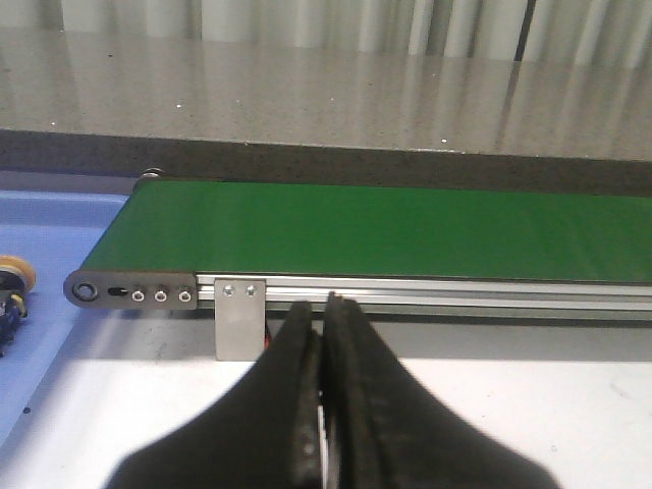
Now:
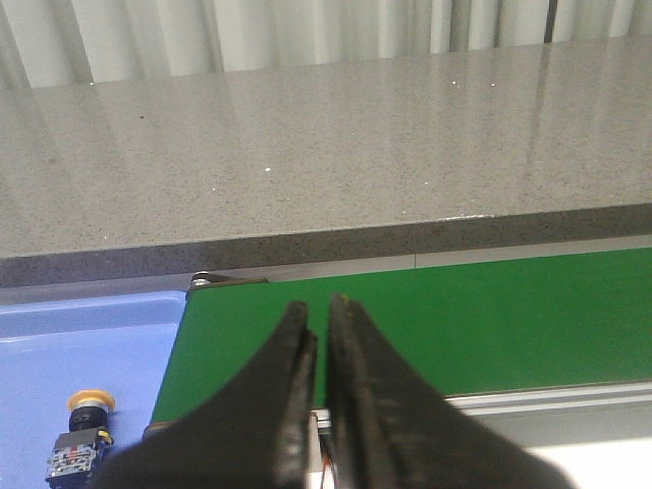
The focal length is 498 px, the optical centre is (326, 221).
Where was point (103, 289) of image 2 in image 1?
[40, 182]
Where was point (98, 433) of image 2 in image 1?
[11, 296]
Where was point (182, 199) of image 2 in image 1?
[143, 108]
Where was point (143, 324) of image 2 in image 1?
[79, 225]
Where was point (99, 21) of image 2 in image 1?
out of view
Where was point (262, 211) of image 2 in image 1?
[228, 125]
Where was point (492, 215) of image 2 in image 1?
[463, 152]
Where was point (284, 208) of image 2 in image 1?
[252, 126]
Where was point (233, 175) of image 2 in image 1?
[201, 100]
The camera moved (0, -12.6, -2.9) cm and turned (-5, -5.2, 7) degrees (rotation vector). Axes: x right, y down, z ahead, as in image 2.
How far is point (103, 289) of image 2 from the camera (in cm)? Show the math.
Match in image 1: (40, 182)
Lens distortion: small
Without the rotation = (40, 182) rotated by (5, 5.2, -7) degrees = (90, 172)
Shift in y = 172 - 289 = -117 px
Pixels from centre = 172 - 221 = -49 px
Depth = (focal length * move down - pixels from centre * move ahead) / shift = (498 * (-12.6) - (-49) * (-2.9)) / (-117) = (-6274.8 - 142.1) / (-117) = -6416.9 / (-117) = 54.8 cm
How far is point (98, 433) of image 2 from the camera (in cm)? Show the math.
Match in image 1: (11, 296)
Lens distortion: small
Without the rotation = (11, 296) rotated by (5, 5.2, -7) degrees = (82, 282)
Shift in y = 282 - 433 = -151 px
Pixels from centre = 282 - 221 = 61 px
Depth = (focal length * move down - pixels from centre * move ahead) / shift = (498 * (-12.6) - 61 * (-2.9)) / (-151) = (-6274.8 - (-176.9)) / (-151) = -6097.9 / (-151) = 40.4 cm
